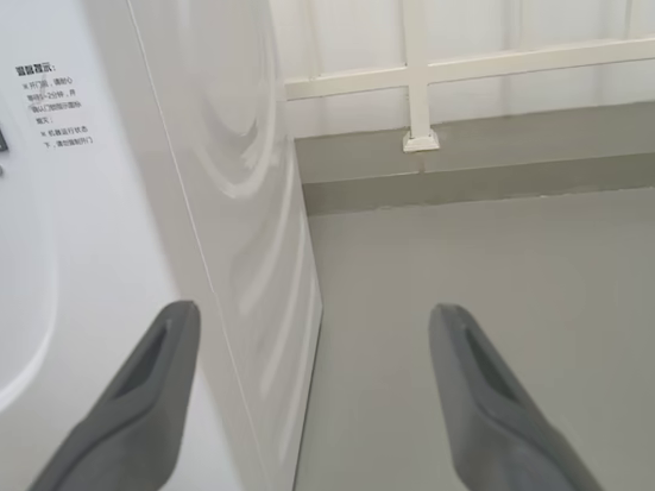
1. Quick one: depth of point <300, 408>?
68.3 cm.
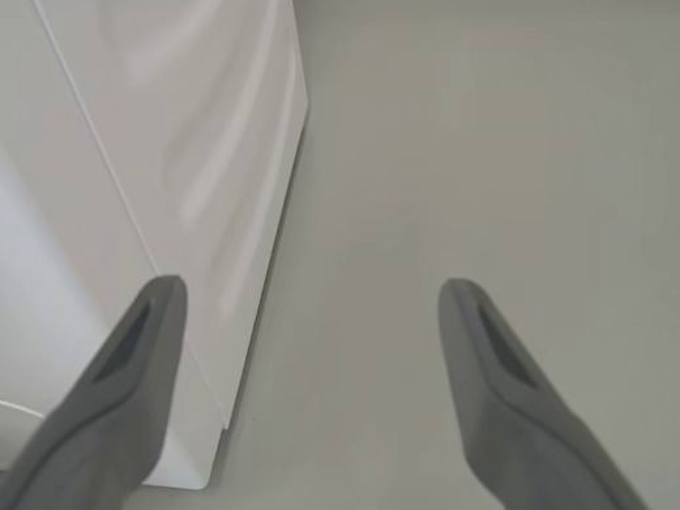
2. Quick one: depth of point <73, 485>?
7.0 cm.
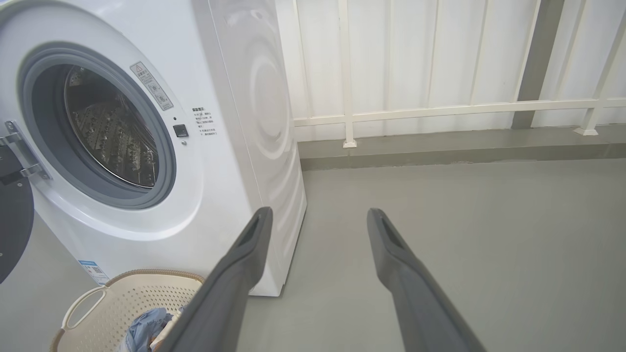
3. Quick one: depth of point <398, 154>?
114.1 cm.
